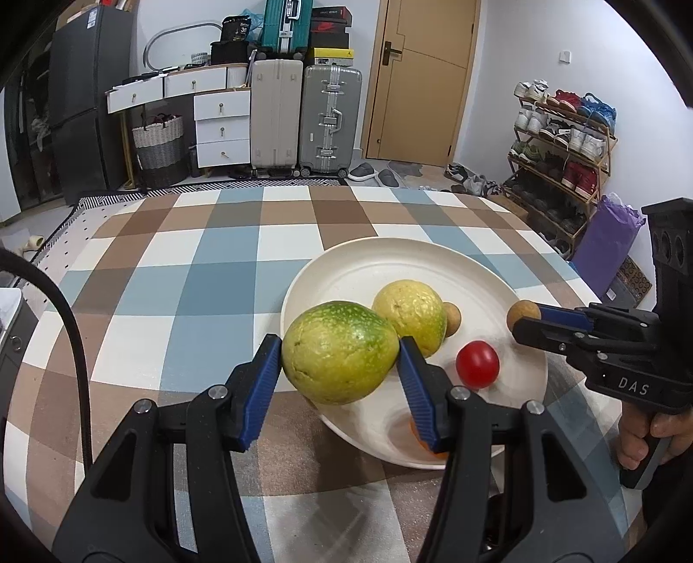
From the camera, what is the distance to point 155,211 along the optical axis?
0.337m

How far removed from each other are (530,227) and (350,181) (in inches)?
52.89

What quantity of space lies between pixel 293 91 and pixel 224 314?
1.745 m

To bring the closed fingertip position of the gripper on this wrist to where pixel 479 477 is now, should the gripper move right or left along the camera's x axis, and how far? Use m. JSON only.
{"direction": "right", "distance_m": 0.032}

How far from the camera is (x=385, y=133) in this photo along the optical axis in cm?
225.4

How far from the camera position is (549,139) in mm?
1146

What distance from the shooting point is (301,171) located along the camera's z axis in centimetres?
183.1

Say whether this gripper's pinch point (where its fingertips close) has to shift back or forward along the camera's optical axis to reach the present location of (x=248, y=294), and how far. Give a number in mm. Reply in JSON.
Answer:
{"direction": "forward", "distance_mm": 106}

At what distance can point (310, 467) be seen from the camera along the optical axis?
0.129 m

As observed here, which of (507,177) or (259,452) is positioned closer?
(259,452)

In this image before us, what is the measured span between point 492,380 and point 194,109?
1.999 m

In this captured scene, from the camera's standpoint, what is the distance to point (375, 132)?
7.321 ft

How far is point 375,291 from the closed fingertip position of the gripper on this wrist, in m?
0.124

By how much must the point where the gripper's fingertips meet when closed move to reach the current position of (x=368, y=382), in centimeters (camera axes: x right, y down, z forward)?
(1.3, 1.2, -2.6)

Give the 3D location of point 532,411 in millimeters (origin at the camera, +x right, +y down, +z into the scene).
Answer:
(58, 42, 56)

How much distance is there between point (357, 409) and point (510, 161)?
2192 mm

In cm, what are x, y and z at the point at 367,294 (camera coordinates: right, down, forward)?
(2.5, 2.1, 24.4)

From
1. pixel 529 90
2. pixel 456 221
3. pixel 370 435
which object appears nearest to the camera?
pixel 370 435

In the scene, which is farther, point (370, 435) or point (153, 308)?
point (153, 308)

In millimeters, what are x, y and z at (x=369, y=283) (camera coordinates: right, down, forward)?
(28, 12, 253)

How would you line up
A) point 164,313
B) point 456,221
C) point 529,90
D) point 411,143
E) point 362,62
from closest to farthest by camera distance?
point 164,313 → point 456,221 → point 529,90 → point 362,62 → point 411,143

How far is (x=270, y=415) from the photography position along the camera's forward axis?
0.155 m

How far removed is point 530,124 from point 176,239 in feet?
6.700

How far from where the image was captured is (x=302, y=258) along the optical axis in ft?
0.934

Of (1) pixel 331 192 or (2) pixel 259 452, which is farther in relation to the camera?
(1) pixel 331 192

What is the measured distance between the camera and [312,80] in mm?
1395

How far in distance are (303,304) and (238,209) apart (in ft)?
0.717
